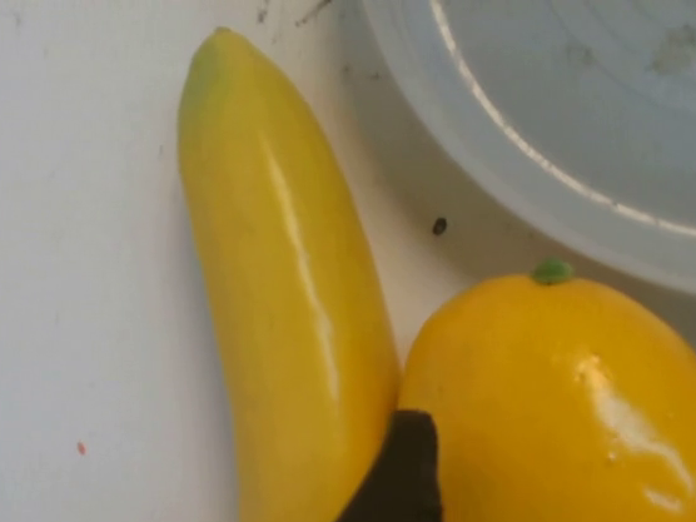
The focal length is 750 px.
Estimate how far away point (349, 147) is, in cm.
18.2
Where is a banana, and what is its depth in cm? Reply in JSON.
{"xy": [299, 316], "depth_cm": 15.6}
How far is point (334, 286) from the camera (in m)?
0.157
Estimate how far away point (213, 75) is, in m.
0.171
